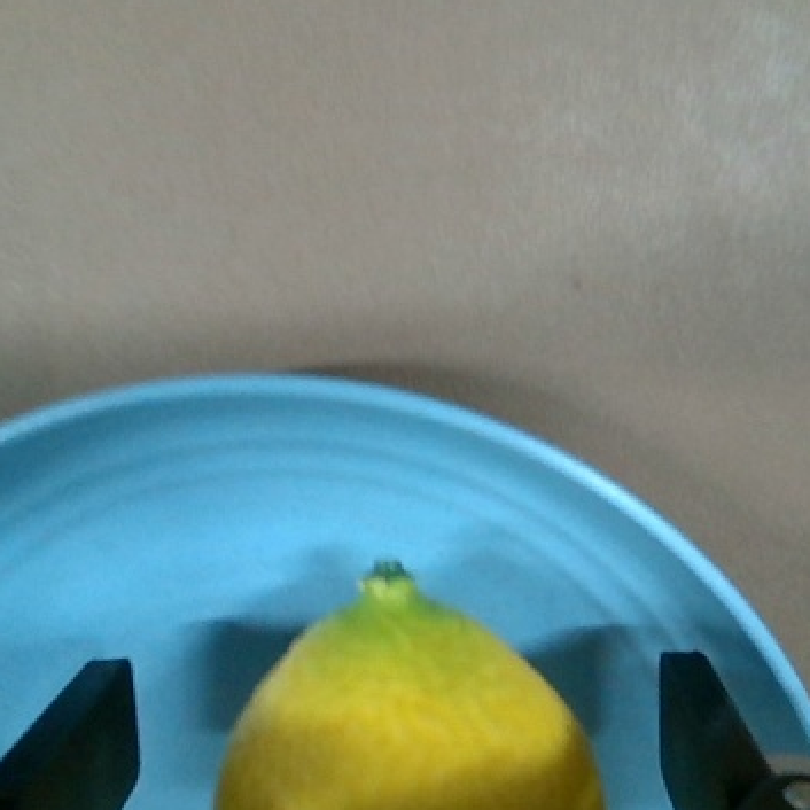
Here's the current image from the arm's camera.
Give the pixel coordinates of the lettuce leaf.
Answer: This photo doesn't show any lettuce leaf.
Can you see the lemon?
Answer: Yep.
